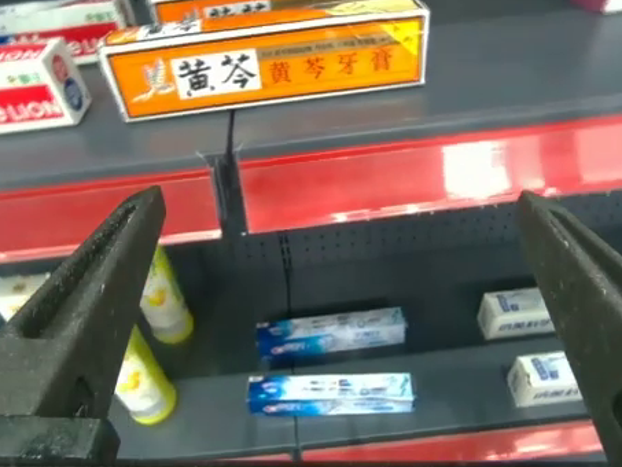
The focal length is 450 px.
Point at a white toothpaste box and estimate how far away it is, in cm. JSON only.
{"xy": [512, 315], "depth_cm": 60.0}
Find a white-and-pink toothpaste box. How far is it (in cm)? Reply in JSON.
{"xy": [6, 88], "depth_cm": 27.0}
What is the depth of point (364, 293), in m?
0.690
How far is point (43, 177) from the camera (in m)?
0.244
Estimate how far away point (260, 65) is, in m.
0.265
